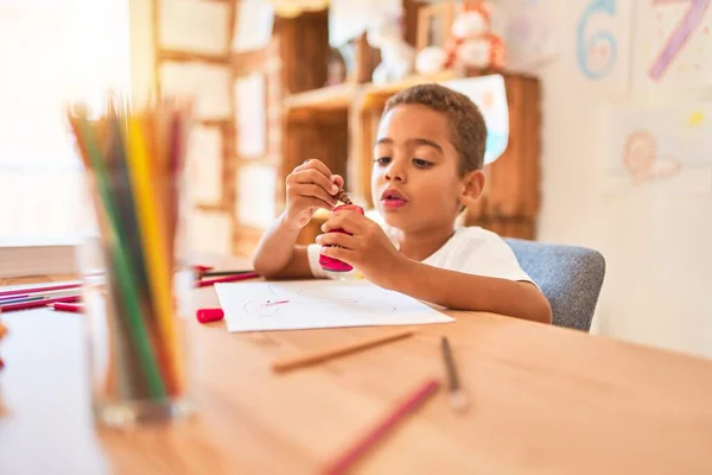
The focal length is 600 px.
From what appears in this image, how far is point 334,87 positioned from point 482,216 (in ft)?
3.14

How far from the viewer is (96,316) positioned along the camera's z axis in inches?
14.7

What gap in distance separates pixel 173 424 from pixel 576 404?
0.87ft

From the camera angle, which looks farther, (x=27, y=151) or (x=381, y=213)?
(x=27, y=151)

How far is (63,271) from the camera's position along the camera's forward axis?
1089 millimetres

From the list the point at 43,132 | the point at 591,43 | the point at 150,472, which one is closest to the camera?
the point at 150,472

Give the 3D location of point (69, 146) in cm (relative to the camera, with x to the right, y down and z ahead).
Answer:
(-17, -5, 36)

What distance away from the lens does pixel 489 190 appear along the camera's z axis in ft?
6.29

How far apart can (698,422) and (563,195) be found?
1729 millimetres

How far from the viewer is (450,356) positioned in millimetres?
491

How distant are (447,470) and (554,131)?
1.90m

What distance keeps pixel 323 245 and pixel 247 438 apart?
0.43 metres

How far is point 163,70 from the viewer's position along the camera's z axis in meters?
3.28

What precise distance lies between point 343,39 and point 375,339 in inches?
82.4

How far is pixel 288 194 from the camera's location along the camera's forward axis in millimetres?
993

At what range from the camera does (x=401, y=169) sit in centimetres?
111

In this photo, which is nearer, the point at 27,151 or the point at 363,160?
the point at 363,160

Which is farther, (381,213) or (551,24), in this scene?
(551,24)

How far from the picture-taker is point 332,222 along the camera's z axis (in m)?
0.76

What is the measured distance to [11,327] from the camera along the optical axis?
641 mm

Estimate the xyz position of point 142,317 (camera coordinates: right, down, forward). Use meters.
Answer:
(-0.13, 0.05, 0.36)

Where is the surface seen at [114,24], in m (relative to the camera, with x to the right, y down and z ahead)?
(-1.37, -1.21, 3.38)

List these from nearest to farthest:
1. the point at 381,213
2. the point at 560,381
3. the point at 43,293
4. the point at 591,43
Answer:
1. the point at 560,381
2. the point at 43,293
3. the point at 381,213
4. the point at 591,43
